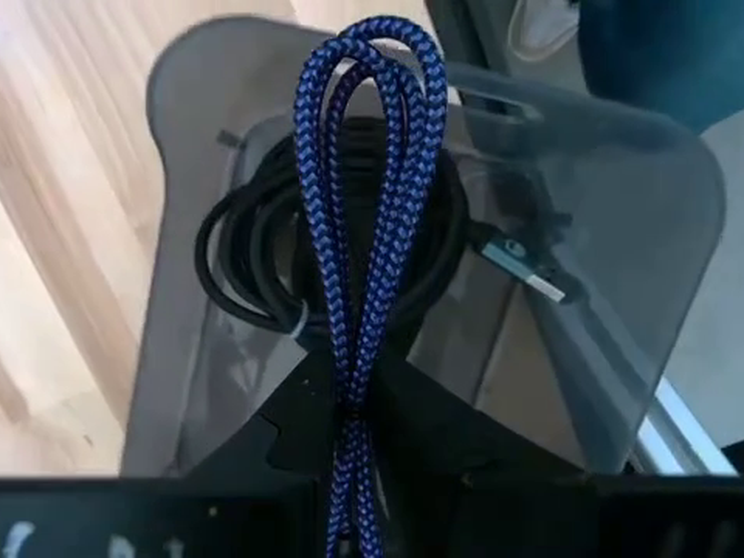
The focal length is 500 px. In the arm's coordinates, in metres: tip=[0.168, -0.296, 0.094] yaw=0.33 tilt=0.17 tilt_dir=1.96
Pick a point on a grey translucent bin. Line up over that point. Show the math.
Grey translucent bin: at (510, 363)
Spot straight below the gripper: (331, 285)
Gap right in the picture ~ 0.074 m
Gap up in the picture ~ -0.032 m
Picture right, in the arm's axes = (cos(yaw), sin(yaw)) = (cos(0.33), sin(0.33)) = (0.946, 0.324)
Picture up, in the arm's axes = (-sin(yaw), cos(yaw)) = (-0.324, 0.946)
Move = gap right * picture right + gap up * picture up = 0.074 * (0.946, 0.324) + (-0.032) * (-0.324, 0.946) = (0.080, -0.006) m
Goal = tip + move = (0.168, -0.296) + (0.080, -0.006) = (0.248, -0.302) m
Distance to move = sqrt(0.080**2 + (-0.006)**2) = 0.080 m
Lined up before the move (within 0.02 m)? 0.080 >= 0.02, so no
